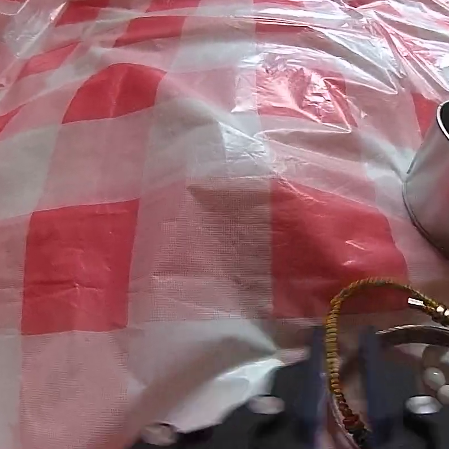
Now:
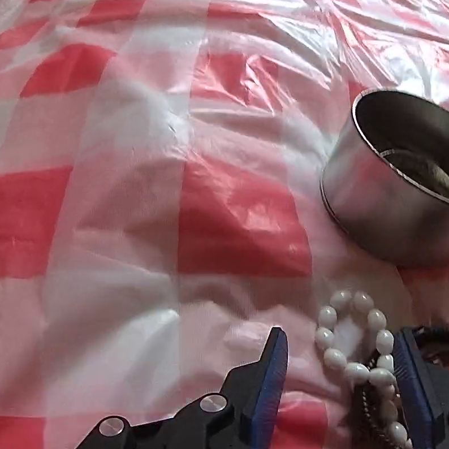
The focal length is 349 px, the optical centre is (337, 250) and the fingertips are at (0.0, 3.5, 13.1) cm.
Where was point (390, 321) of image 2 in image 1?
out of view
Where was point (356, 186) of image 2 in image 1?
out of view
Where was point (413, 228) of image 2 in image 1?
out of view
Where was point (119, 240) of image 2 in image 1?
[207, 283]
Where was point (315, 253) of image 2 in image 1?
[414, 276]
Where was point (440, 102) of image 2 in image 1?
out of view
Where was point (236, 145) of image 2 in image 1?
[318, 165]
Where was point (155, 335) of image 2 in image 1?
[258, 383]
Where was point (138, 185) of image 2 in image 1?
[221, 218]
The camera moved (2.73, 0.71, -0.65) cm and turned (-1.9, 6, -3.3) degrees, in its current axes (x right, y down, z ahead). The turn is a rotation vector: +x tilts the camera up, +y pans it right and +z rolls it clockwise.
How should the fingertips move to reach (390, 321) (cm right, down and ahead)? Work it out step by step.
In image 1: out of view, so can't triangulate
Depth by eye ≈ 15.8 cm
Right of the camera = (x − centre x) × depth / focal length = (390 − 337) × 15.8 / 349 = 2.4 cm
Down from the camera = (y − centre y) × depth / focal length = (321 − 250) × 15.8 / 349 = 3.2 cm
From the fingertips = (right, down, depth) − fingertips = (2.4, 3.2, 15.8) − (0.0, 3.5, 13.1) = (2.4, -0.3, 2.7) cm
Is that point where the fingertips would close? no
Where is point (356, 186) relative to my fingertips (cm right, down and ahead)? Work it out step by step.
In image 1: out of view, so can't triangulate
Depth by eye ≈ 15.8 cm
Right of the camera = (x − centre x) × depth / focal length = (356 − 337) × 15.8 / 349 = 0.9 cm
Down from the camera = (y − centre y) × depth / focal length = (186 − 250) × 15.8 / 349 = -2.9 cm
From the fingertips = (right, down, depth) − fingertips = (0.9, -2.9, 15.8) − (0.0, 3.5, 13.1) = (0.9, -6.4, 2.7) cm
Is that point where the fingertips would close? no
